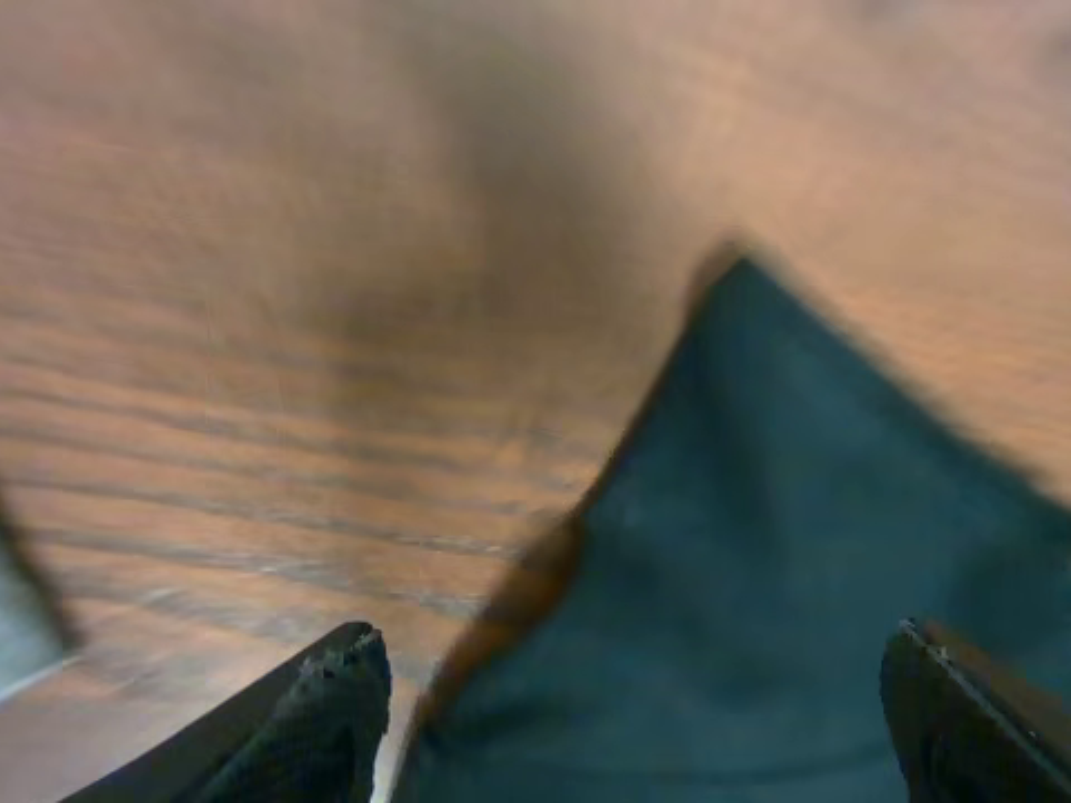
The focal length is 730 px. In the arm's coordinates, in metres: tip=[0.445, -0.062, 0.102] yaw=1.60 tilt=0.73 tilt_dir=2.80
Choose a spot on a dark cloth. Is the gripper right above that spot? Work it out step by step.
Dark cloth: at (799, 520)
Going straight down, the gripper lands at: (512, 606)
Error right in the image ≈ 0.087 m
Error up in the image ≈ 0.024 m
Image right, in the arm's axes = (cos(yaw), sin(yaw)) = (cos(1.60), sin(1.60)) = (-0.029, 1.000)
Image up, in the arm's axes = (-sin(yaw), cos(yaw)) = (-1.000, -0.029)
Move = error right · image right + error up · image up = 0.087 · (-0.029, 1.000) + 0.024 · (-1.000, -0.029) = (-0.027, 0.086) m
Goal = tip + move = (0.445, -0.062) + (-0.027, 0.086) = (0.418, 0.024) m
Length of the move = √((-0.027)² + 0.086²) = 0.090 m
Lined up (within 0.02 m)? 0.090 ≥ 0.02, so no
